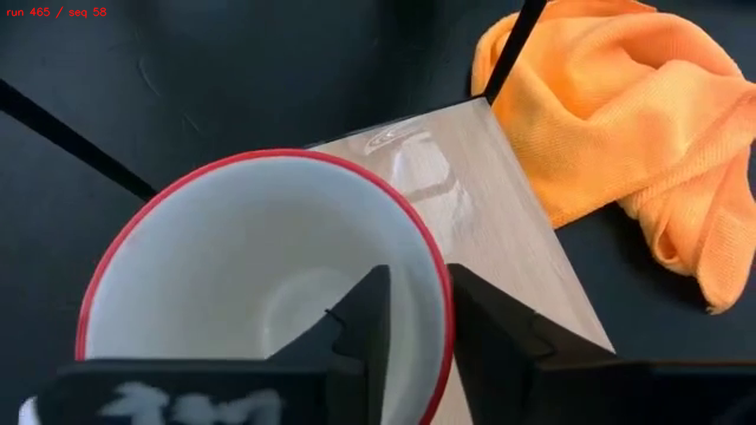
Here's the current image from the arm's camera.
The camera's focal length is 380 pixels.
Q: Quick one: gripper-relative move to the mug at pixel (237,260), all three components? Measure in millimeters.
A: Left by 54 mm, up by 2 mm, forward by 7 mm
